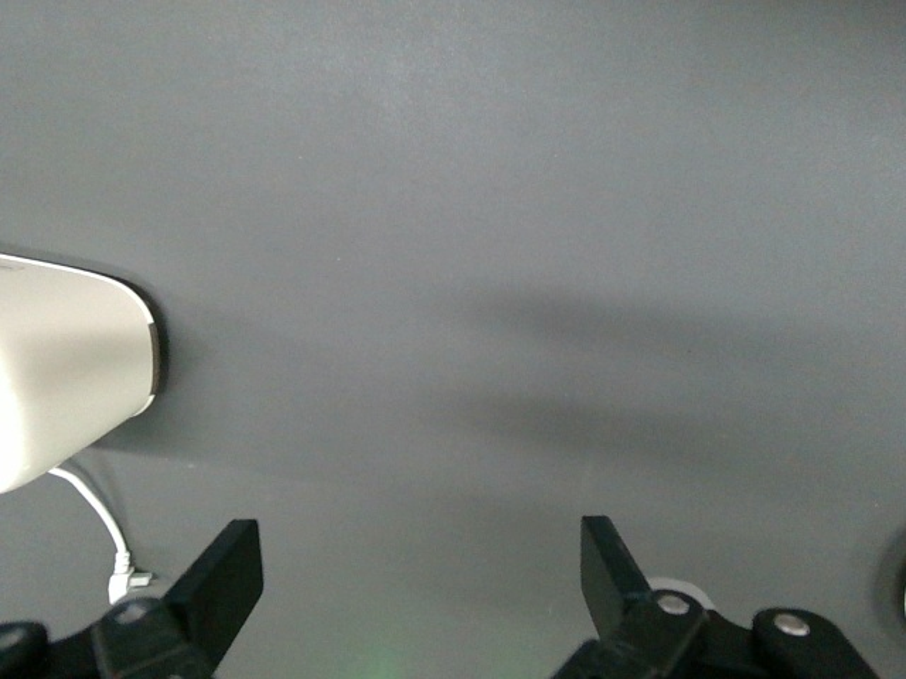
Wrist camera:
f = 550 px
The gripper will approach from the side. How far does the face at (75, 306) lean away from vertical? around 1°
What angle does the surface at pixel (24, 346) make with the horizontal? around 86°
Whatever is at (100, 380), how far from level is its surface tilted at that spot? around 90°
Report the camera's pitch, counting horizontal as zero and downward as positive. around 71°
